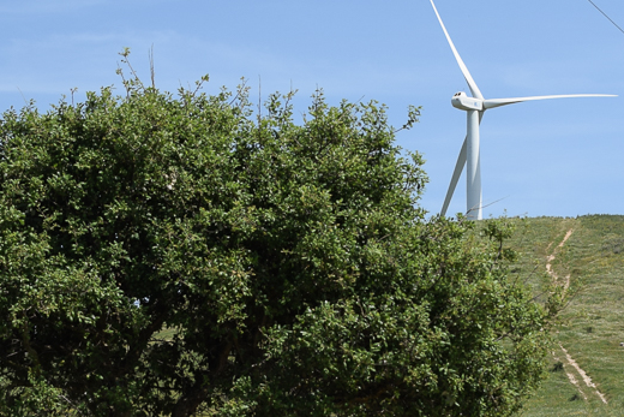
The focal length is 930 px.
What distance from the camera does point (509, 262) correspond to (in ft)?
64.3

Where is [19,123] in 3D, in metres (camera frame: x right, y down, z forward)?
(-5.31, -1.55, 16.81)

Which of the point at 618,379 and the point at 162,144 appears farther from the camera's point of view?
the point at 618,379

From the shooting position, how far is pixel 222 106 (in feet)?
58.7

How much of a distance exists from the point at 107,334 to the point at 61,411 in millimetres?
1578

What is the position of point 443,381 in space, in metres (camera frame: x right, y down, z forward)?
(2.15, 2.82, 15.37)

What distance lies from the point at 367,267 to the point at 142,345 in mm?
4458

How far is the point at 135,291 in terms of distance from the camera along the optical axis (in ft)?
51.9

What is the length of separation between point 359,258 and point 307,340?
178 centimetres

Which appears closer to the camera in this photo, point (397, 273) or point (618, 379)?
point (397, 273)

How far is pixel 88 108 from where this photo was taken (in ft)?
56.2

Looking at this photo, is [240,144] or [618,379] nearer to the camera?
[240,144]

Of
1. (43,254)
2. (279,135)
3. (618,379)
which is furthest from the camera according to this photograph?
(618,379)

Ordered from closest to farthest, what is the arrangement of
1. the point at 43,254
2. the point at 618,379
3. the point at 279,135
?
the point at 43,254 < the point at 279,135 < the point at 618,379

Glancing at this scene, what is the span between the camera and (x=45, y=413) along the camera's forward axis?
581 inches

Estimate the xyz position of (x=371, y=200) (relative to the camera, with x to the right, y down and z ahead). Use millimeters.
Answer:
(1083, -157, 16971)

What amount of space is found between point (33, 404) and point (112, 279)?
225cm

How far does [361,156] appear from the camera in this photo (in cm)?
1708

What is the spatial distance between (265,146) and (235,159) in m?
0.59

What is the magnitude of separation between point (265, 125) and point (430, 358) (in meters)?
5.23

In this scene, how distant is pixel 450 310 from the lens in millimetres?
15812

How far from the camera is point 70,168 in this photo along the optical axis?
1606cm

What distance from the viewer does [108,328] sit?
49.8 feet
